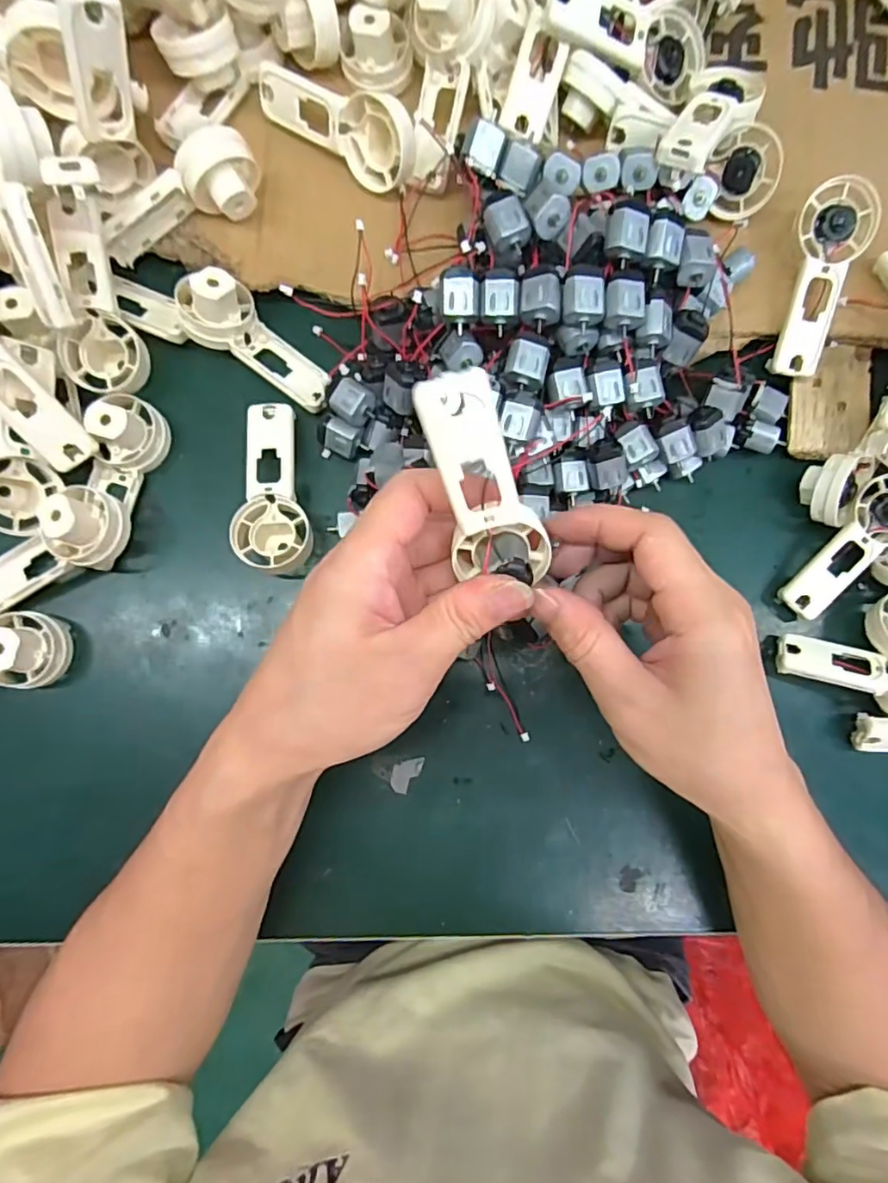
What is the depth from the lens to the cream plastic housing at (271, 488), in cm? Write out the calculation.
Edge pixels: (271, 403), (271, 574)
True size across the view ≈ 9.3 cm
Size in the image = 574 − 403 = 171 px
Focal length ≈ 580 px
Depth = focal length × true size ÷ size in the image = 580 × 9.3 ÷ 171 = 31.5 cm
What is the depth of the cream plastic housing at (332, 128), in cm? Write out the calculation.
Edge pixels: (261, 63), (412, 171)
True size across the view ≈ 9.9 cm
Size in the image = √((412 − 261)² + (171 − 63)²) = 186 px
Depth = focal length × true size ÷ size in the image = 580 × 9.9 ÷ 186 = 30.9 cm
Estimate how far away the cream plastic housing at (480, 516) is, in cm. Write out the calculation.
Edge pixels: (479, 367), (531, 586)
True size across the view ≈ 8.2 cm
Size in the image = √((531 − 479)² + (586 − 367)²) = 225 px
Depth = focal length × true size ÷ size in the image = 580 × 8.2 ÷ 225 = 21.1 cm
